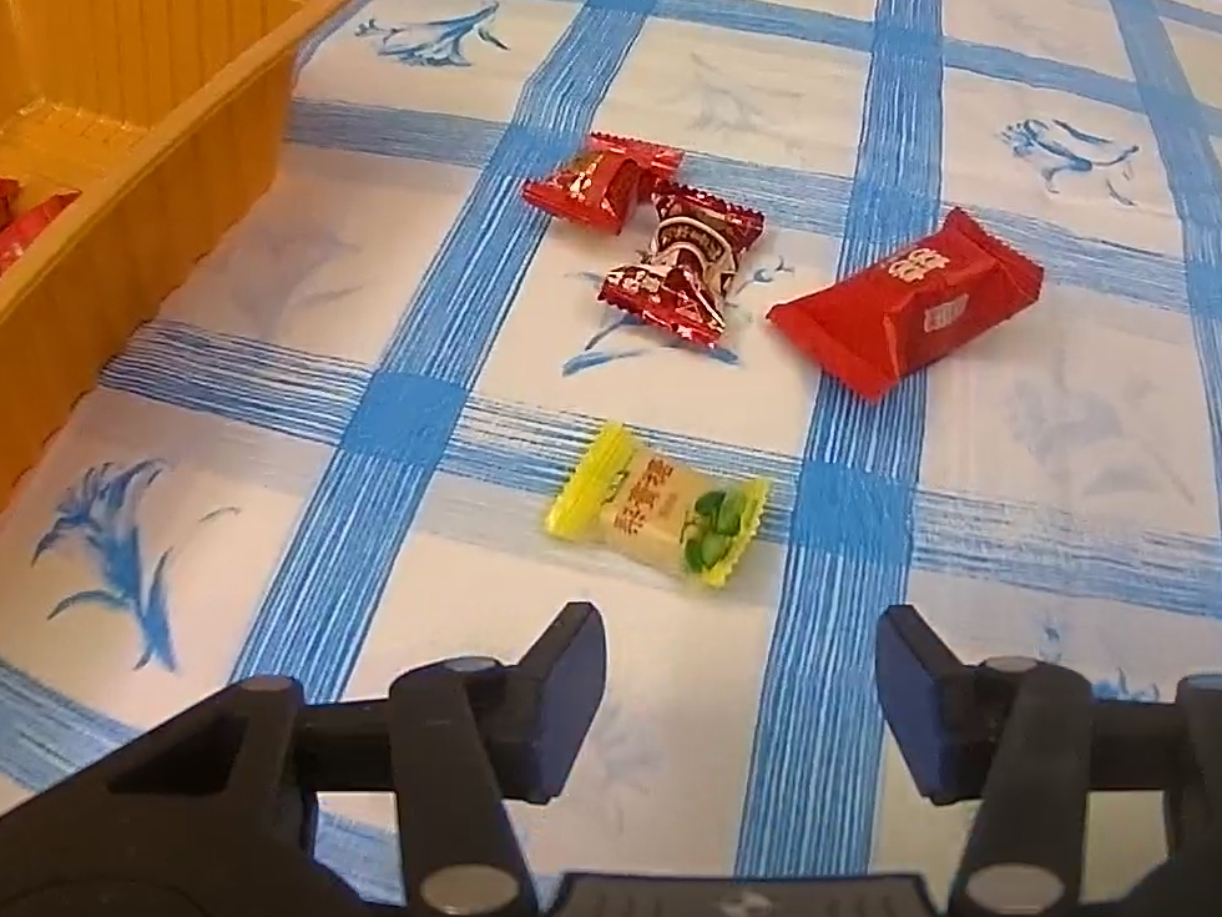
Input: So if the red pack at 944,291 were to go to where the orange tray at 120,76 is, what's that move in the camera's left/right, up/down and forward/back?
Output: 28.5 centimeters left, 9.4 centimeters up, 4.5 centimeters forward
Input: Is the red pack broader than 5.6 centimeters? (yes/no)
Output: No
